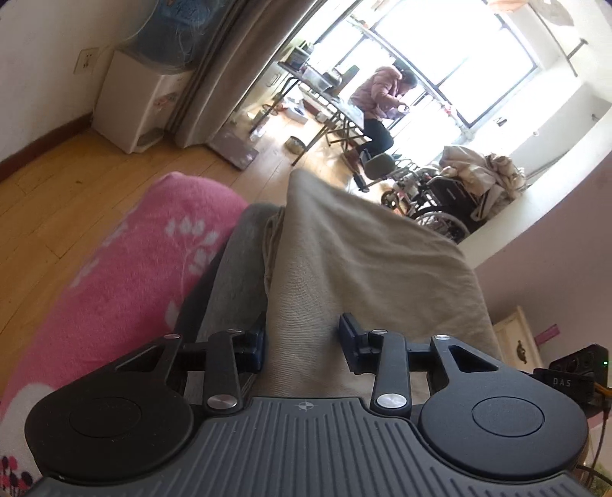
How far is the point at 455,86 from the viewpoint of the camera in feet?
6.979

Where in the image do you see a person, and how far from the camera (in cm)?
(379, 103), 201.0 cm

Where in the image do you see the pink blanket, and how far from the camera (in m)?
(115, 275), 0.208 m

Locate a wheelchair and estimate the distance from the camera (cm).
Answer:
[440, 203], 165.1 cm

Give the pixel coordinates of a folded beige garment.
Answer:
(344, 260)

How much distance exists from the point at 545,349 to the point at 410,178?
1421 millimetres

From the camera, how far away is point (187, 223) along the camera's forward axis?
0.926 feet

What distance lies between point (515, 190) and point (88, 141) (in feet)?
6.886

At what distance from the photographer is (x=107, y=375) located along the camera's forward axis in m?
0.061

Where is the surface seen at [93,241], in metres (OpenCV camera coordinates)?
(-0.582, -0.050, 0.646)

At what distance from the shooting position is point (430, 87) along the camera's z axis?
2151mm

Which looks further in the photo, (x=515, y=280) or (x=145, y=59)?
(x=515, y=280)

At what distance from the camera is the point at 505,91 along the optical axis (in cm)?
198.6

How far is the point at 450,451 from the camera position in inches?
1.68

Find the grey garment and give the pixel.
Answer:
[230, 275]

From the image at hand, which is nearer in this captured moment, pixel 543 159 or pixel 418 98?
pixel 543 159

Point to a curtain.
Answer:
(230, 77)

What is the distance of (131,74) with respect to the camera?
25.91 inches

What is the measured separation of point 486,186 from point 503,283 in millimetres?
561

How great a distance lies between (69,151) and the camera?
698 mm

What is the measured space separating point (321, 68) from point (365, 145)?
2.933 feet

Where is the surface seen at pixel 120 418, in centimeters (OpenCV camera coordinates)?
(-4.1, 3.5, 4.8)
